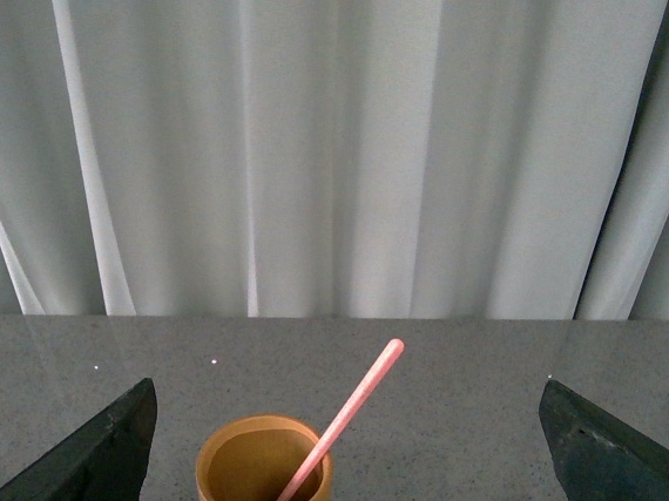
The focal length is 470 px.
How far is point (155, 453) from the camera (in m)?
0.455
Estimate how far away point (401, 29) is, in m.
0.470
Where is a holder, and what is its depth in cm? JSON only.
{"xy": [267, 499], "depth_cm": 32.9}
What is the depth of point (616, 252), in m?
0.602
